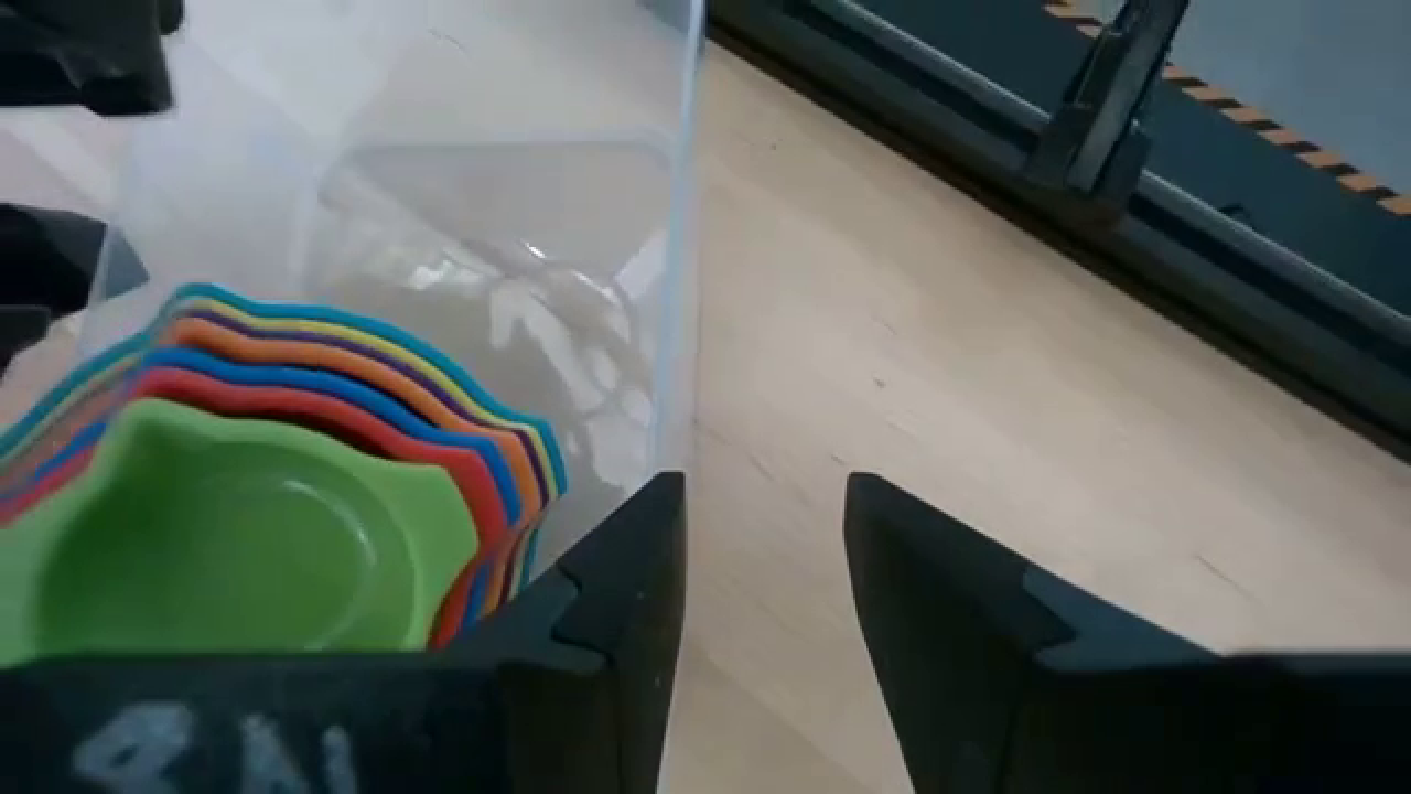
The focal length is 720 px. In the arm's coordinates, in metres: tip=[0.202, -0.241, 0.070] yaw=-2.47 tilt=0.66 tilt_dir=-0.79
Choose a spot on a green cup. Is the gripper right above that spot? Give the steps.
Green cup: pixel (267, 497)
Where the gripper would land: (772, 561)
Error right in the picture ≈ -0.075 m
Error up in the picture ≈ 0.002 m
Picture right, in the arm's axes = (cos(yaw), sin(yaw)) = (cos(-2.47), sin(-2.47)) = (-0.783, -0.622)
Picture up, in the arm's axes = (-sin(yaw), cos(yaw)) = (0.622, -0.783)
Move = error right * picture right + error up * picture up = -0.075 * (-0.783, -0.622) + 0.002 * (0.622, -0.783) = (0.060, 0.045) m
Goal = tip + move = (0.202, -0.241) + (0.060, 0.045) = (0.262, -0.196) m
Distance to move = sqrt(0.060^2 + 0.045^2) = 0.075 m
Lined up (within 0.02 m)? 0.075 >= 0.02, so no
